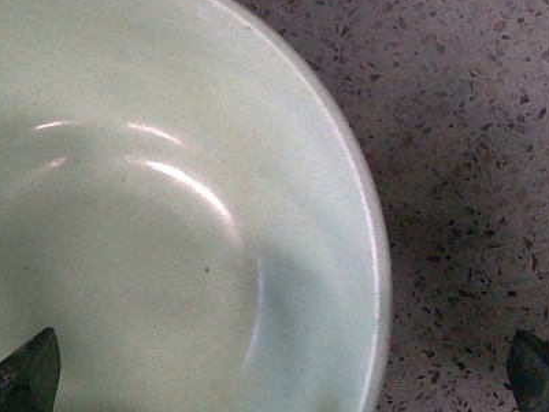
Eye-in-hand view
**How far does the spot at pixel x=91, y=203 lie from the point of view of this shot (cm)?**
15.1 cm

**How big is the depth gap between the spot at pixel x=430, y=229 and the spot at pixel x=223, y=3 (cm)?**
5.5 cm

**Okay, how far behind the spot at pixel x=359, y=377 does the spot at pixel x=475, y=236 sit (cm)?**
6.0 cm

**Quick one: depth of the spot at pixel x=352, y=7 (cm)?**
16.0 cm

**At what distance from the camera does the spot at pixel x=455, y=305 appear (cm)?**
14.7 cm

